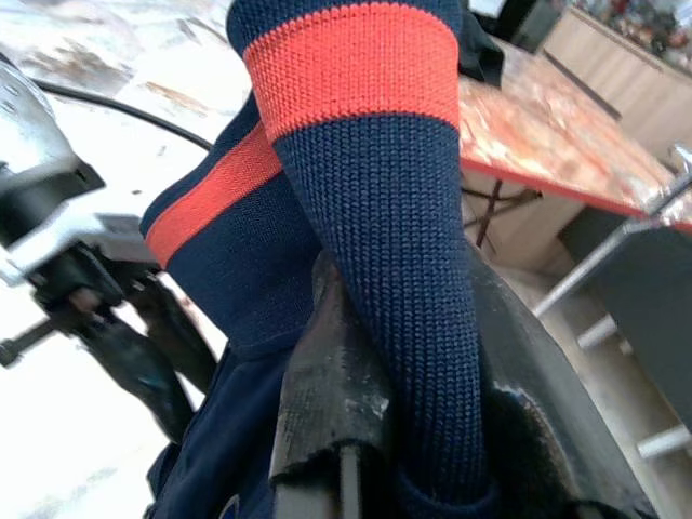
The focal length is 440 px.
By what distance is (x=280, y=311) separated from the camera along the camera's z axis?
118 mm

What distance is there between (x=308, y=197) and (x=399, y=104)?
1.8 cm

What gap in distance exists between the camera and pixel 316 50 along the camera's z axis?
0.062 metres

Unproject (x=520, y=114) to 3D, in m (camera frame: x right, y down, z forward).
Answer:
(0.334, -0.265, 0.818)

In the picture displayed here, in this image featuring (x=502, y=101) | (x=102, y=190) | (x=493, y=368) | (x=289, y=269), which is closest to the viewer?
(x=493, y=368)

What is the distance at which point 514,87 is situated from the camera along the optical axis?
0.915 m

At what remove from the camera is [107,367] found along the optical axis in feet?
0.760

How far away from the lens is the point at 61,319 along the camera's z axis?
0.221 m

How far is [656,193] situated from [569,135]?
206mm

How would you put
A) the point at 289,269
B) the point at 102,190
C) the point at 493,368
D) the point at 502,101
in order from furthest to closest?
the point at 502,101
the point at 102,190
the point at 289,269
the point at 493,368

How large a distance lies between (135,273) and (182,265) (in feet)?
0.406

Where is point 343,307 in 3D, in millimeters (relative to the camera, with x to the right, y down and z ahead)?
(0, 8, 65)

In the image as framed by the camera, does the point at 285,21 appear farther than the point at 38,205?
No

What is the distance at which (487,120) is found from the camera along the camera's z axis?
0.726 m

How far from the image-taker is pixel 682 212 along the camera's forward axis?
81.1 cm

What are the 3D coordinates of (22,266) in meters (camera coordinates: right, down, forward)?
(-0.152, 0.006, 0.206)

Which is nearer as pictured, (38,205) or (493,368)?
(493,368)

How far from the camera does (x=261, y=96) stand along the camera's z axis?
0.225 ft

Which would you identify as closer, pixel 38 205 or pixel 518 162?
pixel 38 205

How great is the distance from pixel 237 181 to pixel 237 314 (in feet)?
0.127

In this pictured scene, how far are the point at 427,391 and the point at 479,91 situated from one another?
859 millimetres

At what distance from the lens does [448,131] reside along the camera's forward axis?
0.207ft
